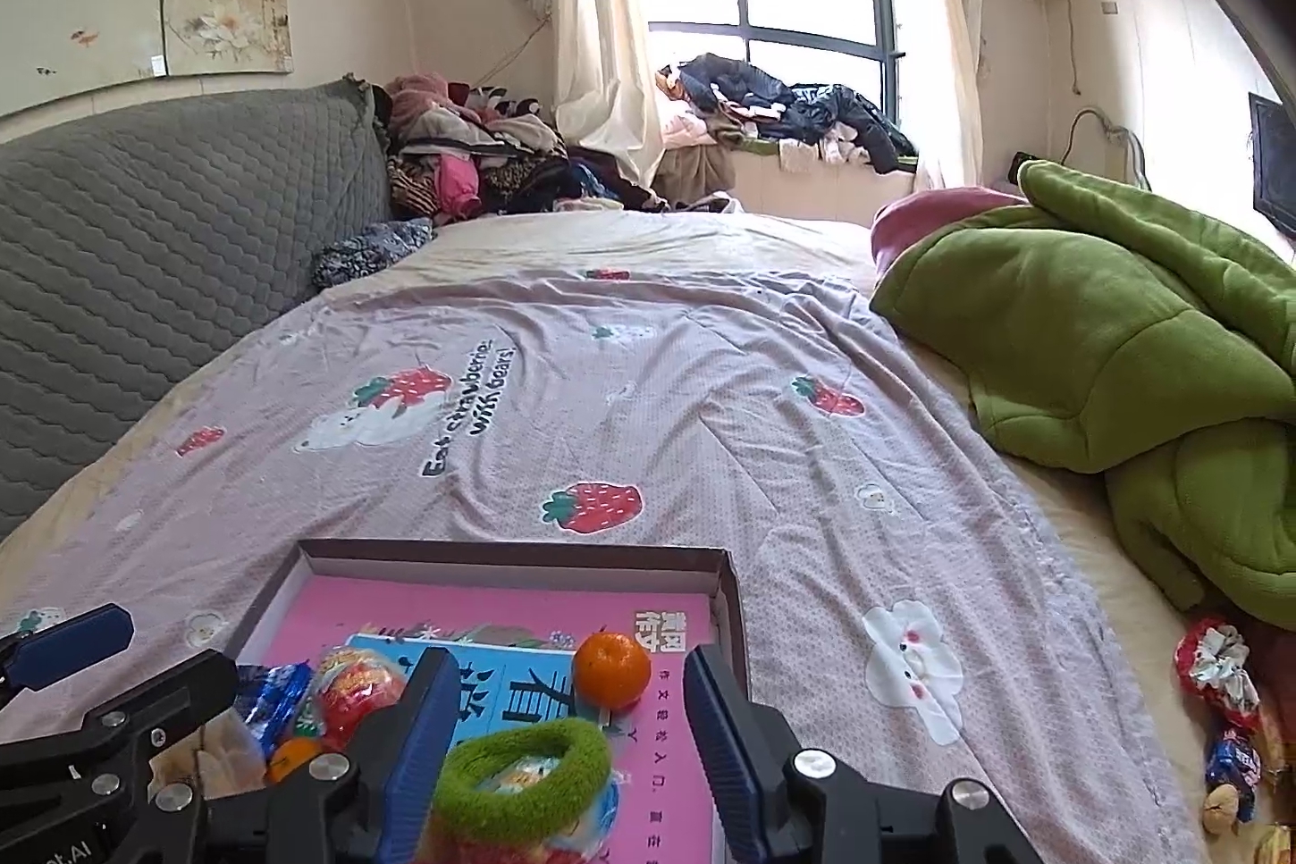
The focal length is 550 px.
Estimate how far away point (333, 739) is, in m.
0.230
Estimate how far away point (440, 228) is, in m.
1.445
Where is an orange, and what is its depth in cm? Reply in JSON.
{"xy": [613, 668], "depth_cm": 25.8}
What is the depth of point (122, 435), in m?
0.639
